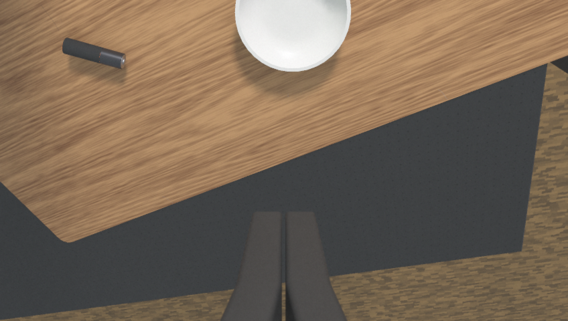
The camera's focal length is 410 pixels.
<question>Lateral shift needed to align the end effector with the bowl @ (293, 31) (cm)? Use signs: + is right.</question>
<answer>+0.8</answer>
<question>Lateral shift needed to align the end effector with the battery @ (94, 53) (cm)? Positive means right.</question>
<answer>-16.4</answer>
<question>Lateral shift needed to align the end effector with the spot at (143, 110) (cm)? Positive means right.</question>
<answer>-13.7</answer>
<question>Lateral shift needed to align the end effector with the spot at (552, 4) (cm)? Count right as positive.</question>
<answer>+22.3</answer>
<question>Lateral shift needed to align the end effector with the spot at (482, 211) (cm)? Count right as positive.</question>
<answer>+22.5</answer>
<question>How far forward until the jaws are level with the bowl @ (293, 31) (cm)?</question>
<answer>27.5</answer>
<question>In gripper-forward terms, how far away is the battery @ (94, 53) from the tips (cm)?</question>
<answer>26.9</answer>
